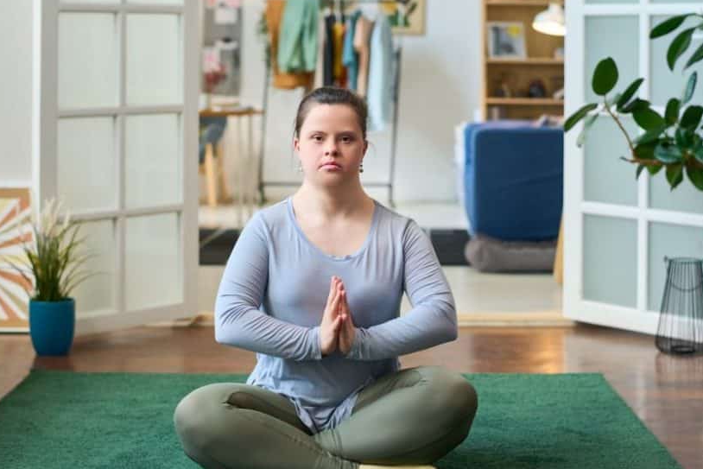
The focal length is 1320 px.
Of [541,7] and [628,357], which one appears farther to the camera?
[541,7]

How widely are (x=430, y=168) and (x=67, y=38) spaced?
5.91m

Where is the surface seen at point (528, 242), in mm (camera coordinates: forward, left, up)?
(6977, -931, -41)

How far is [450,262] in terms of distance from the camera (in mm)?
7248

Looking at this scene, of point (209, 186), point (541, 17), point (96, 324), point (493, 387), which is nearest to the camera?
point (493, 387)

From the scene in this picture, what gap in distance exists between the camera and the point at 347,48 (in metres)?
9.14

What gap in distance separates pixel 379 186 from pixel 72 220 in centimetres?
570

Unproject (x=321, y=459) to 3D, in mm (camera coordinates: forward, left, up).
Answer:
(3009, 67, -511)

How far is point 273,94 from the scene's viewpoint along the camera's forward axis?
1044 centimetres

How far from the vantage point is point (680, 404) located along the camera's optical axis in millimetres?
4025

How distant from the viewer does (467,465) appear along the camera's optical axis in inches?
130

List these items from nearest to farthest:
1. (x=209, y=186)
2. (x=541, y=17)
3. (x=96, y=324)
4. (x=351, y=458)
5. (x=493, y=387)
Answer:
(x=351, y=458) < (x=493, y=387) < (x=96, y=324) < (x=541, y=17) < (x=209, y=186)

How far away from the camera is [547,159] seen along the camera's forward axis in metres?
6.99

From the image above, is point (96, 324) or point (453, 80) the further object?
point (453, 80)

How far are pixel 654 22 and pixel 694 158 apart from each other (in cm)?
68

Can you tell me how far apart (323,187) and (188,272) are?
2.30 m

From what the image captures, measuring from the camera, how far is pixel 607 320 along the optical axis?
5.25 m

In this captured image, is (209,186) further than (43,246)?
Yes

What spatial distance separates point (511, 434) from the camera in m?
3.61

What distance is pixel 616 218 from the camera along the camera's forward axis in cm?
522

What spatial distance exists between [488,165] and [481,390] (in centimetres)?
297

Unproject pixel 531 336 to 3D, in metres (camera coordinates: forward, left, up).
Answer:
(5.16, -0.70, -0.40)

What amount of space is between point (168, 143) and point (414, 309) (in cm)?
245
